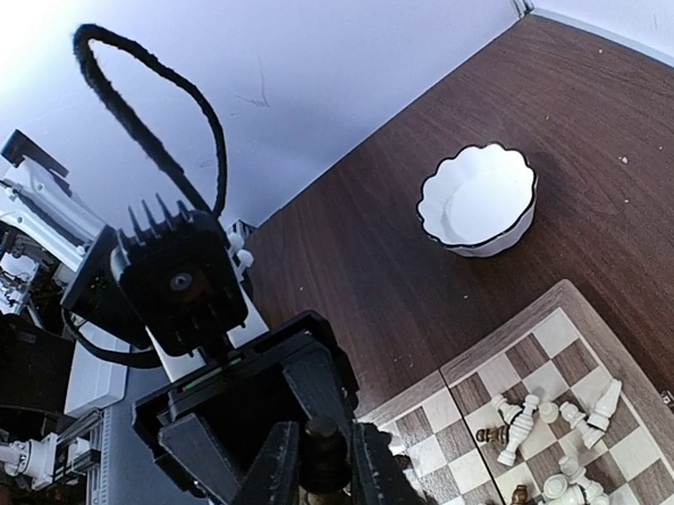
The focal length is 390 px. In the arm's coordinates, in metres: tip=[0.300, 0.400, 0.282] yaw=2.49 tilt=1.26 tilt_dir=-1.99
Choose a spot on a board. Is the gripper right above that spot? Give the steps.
Board: pixel (557, 352)
Where the gripper would land: (326, 441)
Offset right in the image ~ 0.064 m
Offset up in the image ~ 0.091 m
Image right, in the arm's axes = (cos(yaw), sin(yaw)) = (cos(2.49), sin(2.49)) = (-0.795, 0.606)
Image up, in the arm's axes = (-sin(yaw), cos(yaw)) = (-0.606, -0.795)
Move = offset right * image right + offset up * image up = 0.064 * (-0.795, 0.606) + 0.091 * (-0.606, -0.795) = (-0.106, -0.034) m
Goal = tip + move = (0.300, 0.400) + (-0.106, -0.034) = (0.194, 0.366) m
Distance to move = sqrt((-0.106)**2 + (-0.034)**2) = 0.111 m
Lined up (within 0.02 m)? 0.111 >= 0.02, so no
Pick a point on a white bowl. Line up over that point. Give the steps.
White bowl: pixel (479, 195)
Where the gripper would land: (326, 441)
Offset right in the image ~ 0.049 m
Offset up in the image ~ 0.303 m
Image right, in the arm's axes = (cos(yaw), sin(yaw)) = (cos(2.49), sin(2.49)) = (-0.795, 0.606)
Image up, in the arm's axes = (-sin(yaw), cos(yaw)) = (-0.606, -0.795)
Move = offset right * image right + offset up * image up = 0.049 * (-0.795, 0.606) + 0.303 * (-0.606, -0.795) = (-0.223, -0.211) m
Goal = tip + move = (0.300, 0.400) + (-0.223, -0.211) = (0.077, 0.189) m
Distance to move = sqrt((-0.223)**2 + (-0.211)**2) = 0.307 m
Lined up to begin with (within 0.02 m)? 0.307 >= 0.02, so no
